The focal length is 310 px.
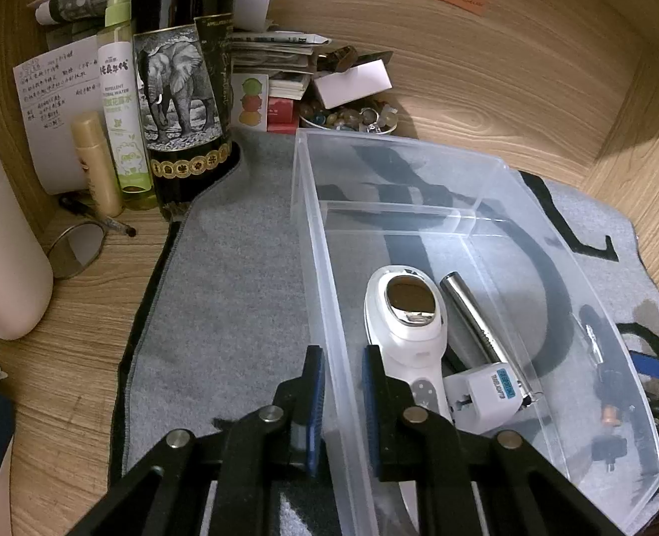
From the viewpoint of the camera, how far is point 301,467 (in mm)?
62

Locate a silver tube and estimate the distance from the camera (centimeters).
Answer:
(480,325), 17.5 centimeters

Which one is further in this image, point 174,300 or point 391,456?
point 174,300

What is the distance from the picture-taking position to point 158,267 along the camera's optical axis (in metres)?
0.20

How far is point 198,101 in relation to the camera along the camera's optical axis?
0.534 feet

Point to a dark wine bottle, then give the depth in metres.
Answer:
(181,90), 0.150 metres

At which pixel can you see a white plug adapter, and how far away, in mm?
[488, 393], 118 mm

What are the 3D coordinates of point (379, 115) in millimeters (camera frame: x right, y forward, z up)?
(51, 294, 162)

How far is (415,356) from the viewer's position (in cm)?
13.8

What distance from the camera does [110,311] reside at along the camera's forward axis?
176 mm

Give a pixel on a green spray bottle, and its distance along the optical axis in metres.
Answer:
(121,101), 0.169 metres

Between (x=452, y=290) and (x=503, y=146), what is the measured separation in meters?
0.33

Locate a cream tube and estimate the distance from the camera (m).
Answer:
(96,161), 0.192 m

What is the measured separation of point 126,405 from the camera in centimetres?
13.0

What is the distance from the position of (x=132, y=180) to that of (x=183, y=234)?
9.3 centimetres

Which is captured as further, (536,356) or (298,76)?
(298,76)

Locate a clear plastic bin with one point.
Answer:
(545, 215)

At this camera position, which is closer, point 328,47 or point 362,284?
point 362,284

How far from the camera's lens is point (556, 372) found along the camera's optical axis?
0.558 feet

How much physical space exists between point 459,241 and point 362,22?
0.890 ft

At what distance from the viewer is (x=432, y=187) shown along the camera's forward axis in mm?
223

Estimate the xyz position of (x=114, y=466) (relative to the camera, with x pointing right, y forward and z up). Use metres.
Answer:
(-0.117, 0.107, -0.103)

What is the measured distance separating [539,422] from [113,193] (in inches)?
14.98
